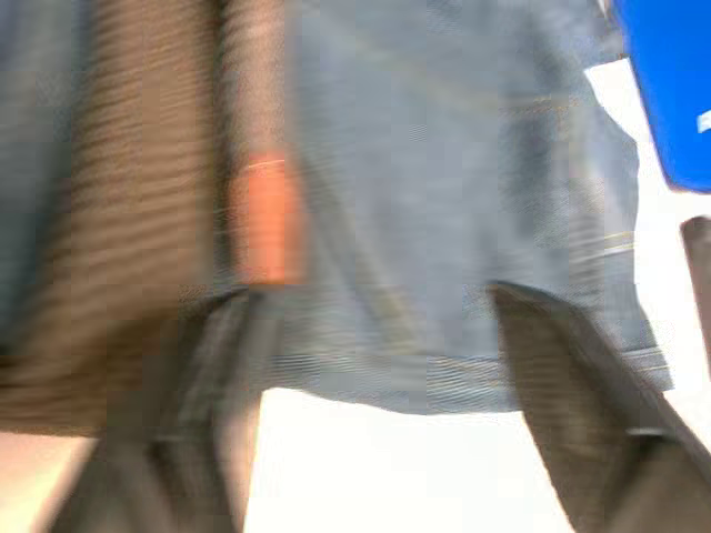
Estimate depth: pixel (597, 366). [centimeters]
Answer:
6.3
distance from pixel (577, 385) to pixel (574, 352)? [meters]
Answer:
0.005
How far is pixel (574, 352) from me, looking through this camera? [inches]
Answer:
2.6
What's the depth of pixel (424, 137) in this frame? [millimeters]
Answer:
186
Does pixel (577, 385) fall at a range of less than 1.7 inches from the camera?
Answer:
No.
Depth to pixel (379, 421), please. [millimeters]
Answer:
154
